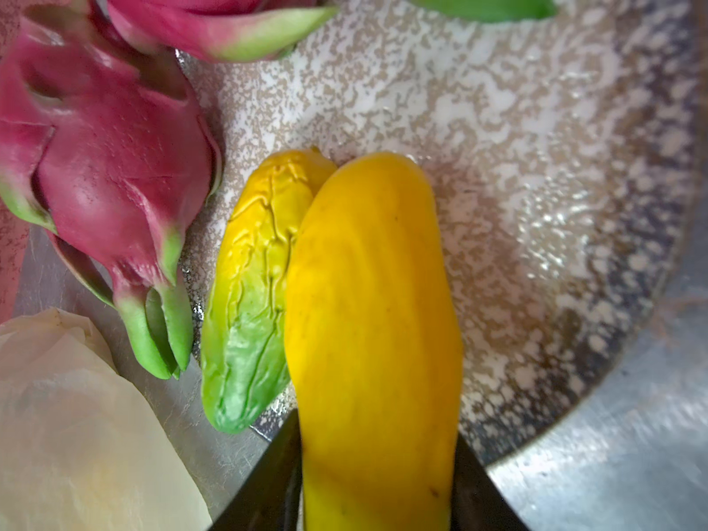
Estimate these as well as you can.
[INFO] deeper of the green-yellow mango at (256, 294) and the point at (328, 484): the green-yellow mango at (256, 294)
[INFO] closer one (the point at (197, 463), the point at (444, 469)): the point at (444, 469)
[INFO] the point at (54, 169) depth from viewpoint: 12 centimetres
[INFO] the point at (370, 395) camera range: 7 centimetres
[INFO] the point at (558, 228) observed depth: 9 centimetres
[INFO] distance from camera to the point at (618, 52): 8 centimetres
